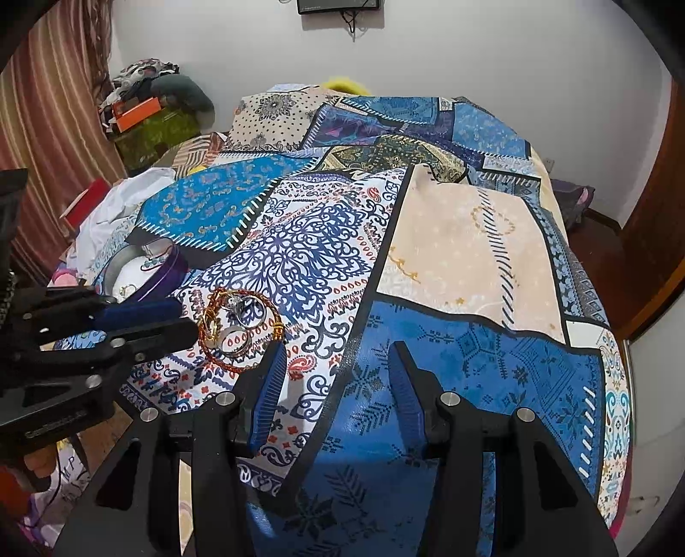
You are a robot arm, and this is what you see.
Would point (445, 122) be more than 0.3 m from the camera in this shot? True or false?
true

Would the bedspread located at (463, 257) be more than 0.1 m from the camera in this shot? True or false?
true

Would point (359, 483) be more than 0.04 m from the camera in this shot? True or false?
true

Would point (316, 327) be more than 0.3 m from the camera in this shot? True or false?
false

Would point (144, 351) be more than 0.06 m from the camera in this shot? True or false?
true

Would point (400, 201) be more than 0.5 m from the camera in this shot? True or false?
false

